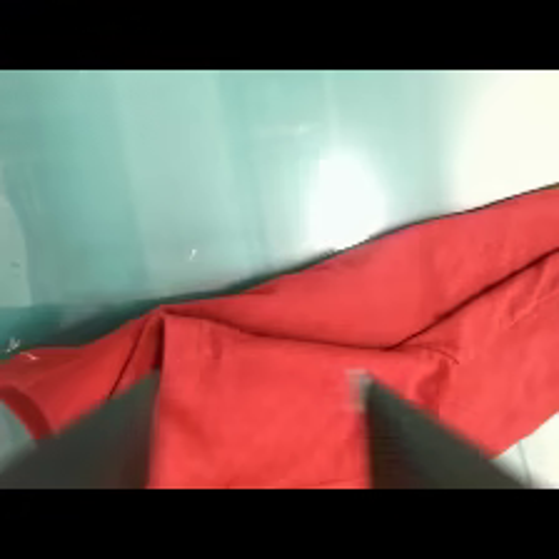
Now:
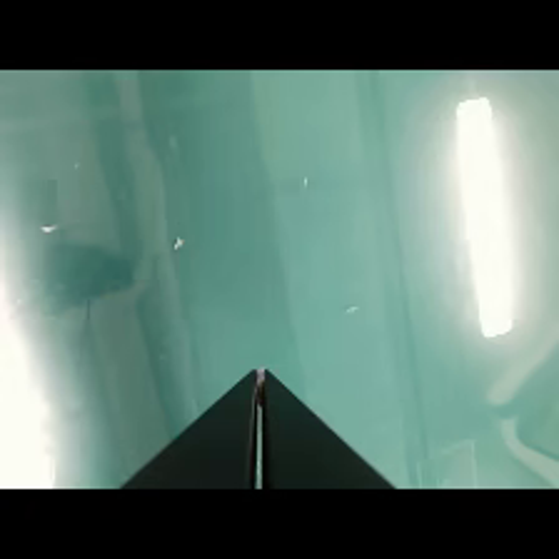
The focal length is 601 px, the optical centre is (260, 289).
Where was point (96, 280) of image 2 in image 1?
out of view
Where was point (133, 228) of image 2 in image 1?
out of view
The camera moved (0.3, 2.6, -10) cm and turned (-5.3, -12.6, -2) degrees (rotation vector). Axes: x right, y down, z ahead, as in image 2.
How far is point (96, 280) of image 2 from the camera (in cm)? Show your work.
Match in image 1: out of view, so can't triangulate
Depth ≈ 36.1 cm
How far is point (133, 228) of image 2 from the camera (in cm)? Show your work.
Match in image 1: out of view, so can't triangulate
Depth ≈ 36.3 cm
